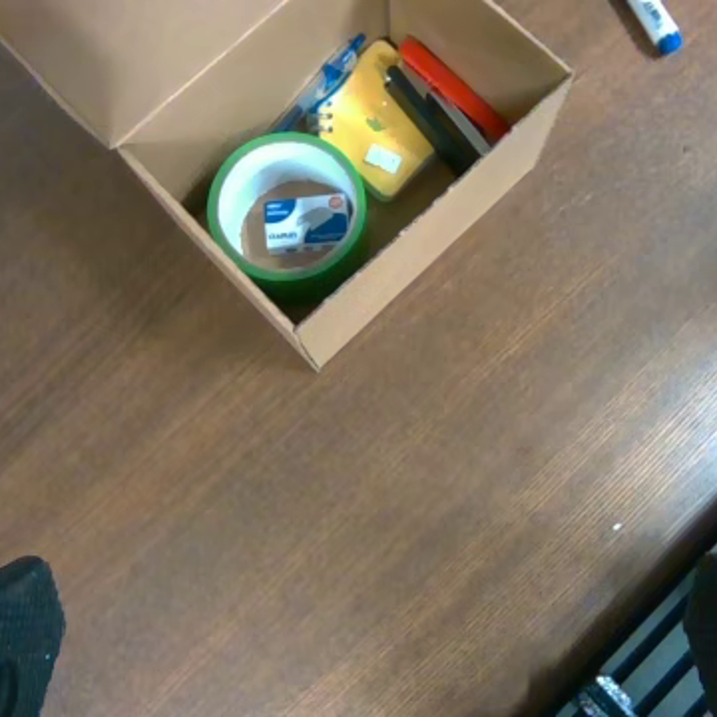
- From the wrist camera view, how far is the marker seen at (670,32) from the fingertips (centimetres)?
- 44.5 cm
- The tape roll: how far in front of the fingers, along the direction the hand points (centimetres)?
- 32.7 cm
- Check whether the tape roll lies right of the TCP. True or false?
- False
